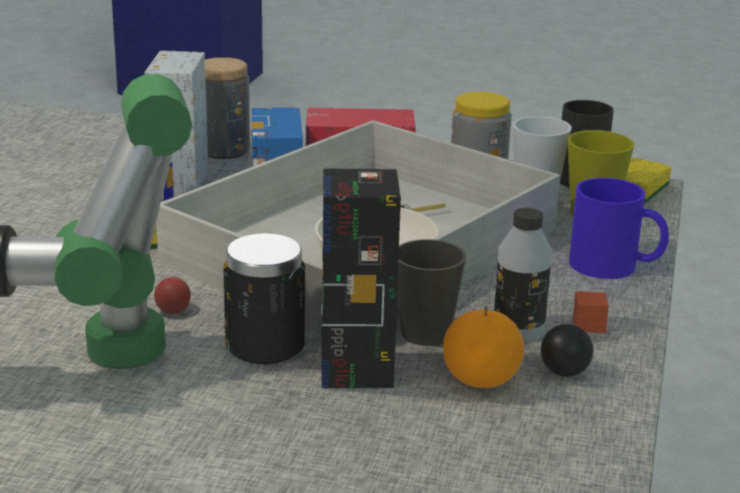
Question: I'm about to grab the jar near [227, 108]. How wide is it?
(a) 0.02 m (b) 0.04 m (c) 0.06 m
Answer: c

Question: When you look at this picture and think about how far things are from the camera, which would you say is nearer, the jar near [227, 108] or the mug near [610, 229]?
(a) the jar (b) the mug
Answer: b

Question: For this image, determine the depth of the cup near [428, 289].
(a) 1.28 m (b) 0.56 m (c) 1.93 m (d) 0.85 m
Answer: a

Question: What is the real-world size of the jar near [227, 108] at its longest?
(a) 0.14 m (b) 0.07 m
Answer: a

